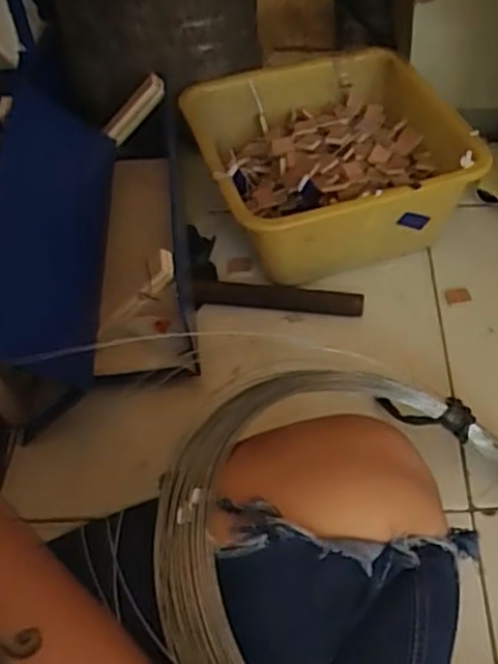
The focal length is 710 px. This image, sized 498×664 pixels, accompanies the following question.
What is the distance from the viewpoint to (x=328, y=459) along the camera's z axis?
1.453ft

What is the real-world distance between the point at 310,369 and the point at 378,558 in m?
0.189

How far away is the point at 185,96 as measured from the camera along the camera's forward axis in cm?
78.7

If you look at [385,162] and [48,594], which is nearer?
[48,594]

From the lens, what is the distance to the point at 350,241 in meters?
0.718

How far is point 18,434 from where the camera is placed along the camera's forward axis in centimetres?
66.5

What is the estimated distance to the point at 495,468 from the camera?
1.892ft

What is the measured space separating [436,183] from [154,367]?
1.060 ft

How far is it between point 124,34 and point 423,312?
44.8cm

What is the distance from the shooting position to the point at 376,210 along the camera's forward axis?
2.215 feet

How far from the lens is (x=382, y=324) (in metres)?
0.749

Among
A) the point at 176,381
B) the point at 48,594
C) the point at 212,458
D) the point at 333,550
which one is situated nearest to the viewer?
the point at 48,594

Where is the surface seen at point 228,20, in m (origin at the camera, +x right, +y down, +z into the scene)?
(-0.019, -0.342, 0.792)

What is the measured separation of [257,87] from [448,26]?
0.789 feet

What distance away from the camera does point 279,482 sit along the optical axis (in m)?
0.433

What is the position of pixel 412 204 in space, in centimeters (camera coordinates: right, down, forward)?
(16.4, -12.6, 68.9)

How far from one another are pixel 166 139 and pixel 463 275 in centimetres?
36.6

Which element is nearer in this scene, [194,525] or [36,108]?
[194,525]

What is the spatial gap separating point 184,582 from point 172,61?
1.982 ft

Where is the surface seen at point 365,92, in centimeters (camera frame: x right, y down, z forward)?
(14.2, -28.5, 83.8)

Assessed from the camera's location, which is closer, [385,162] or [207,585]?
[207,585]

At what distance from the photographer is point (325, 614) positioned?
0.396 metres

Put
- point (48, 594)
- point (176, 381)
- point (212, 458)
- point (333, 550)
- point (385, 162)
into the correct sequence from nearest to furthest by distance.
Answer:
point (48, 594), point (333, 550), point (212, 458), point (176, 381), point (385, 162)
